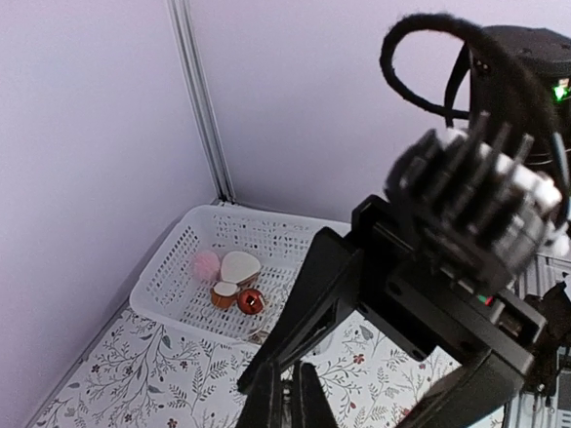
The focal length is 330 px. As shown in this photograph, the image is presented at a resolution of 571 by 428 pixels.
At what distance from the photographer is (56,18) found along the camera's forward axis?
361 millimetres

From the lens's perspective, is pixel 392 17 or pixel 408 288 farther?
pixel 392 17

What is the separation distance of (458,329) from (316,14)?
0.540m

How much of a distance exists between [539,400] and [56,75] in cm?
91.4

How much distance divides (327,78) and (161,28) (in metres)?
0.345

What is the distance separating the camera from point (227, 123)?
0.729 meters

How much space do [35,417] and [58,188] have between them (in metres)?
0.435

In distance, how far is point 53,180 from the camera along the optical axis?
1.456ft

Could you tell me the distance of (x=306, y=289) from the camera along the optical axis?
0.134m

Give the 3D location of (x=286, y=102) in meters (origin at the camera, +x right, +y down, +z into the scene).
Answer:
(0.002, -0.220, 0.634)

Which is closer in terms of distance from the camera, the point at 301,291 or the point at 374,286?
the point at 301,291

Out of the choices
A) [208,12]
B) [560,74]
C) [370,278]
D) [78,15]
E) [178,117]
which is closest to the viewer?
[560,74]

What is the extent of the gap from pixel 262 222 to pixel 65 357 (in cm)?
47.6

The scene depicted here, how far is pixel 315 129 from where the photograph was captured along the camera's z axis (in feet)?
2.113

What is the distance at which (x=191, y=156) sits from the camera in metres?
0.747

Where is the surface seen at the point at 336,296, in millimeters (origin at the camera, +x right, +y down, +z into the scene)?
(22, 36, 141)

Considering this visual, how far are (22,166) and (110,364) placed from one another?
37.5cm

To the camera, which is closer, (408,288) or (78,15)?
(408,288)

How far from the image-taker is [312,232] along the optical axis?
595 mm

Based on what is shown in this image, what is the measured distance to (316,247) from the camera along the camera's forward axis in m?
0.139

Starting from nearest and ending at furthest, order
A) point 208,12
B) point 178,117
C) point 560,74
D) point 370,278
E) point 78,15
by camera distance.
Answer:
point 560,74
point 370,278
point 78,15
point 208,12
point 178,117

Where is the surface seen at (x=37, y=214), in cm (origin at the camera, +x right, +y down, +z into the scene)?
(-39.2, 0.2, 42.7)

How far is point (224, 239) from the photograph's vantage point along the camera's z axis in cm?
67.5
